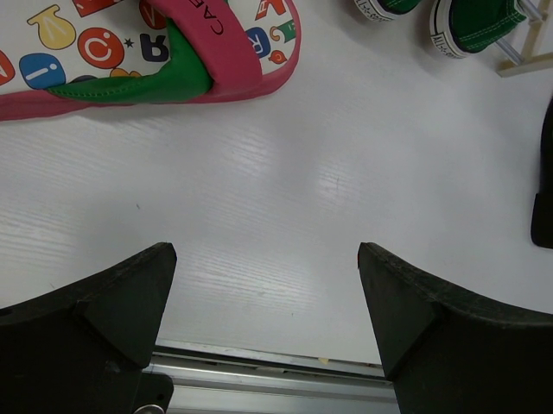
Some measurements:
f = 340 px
If a spotlight sweeping sideways lit the silver rod located at (519, 58) first and then the multicoloured lettered insole located at (62, 42), which way was it moving, left or right? -> left
From the camera's view, does the silver rod located at (519, 58) add to the count of things on the gripper's right side? -> yes
If you stood facing the lens, would the multicoloured lettered insole located at (62, 42) be on your right compared to the pink strap located at (206, 21)? -> yes
If the arm picks up the pink strap located at (206, 21) and sets it down on the flip-flop located at (73, 55), is its sideways motion in the image leftward? -> yes
If the green sneaker located at (465, 26) were pushed directly toward the centre of the photo, which way would it move in the image, left or right? -> left
With image x growing to the right, if the target is the flip-flop located at (73, 55) and the gripper is at the green sneaker located at (465, 26), is the error (target x minus gripper x) positive or negative? -> negative
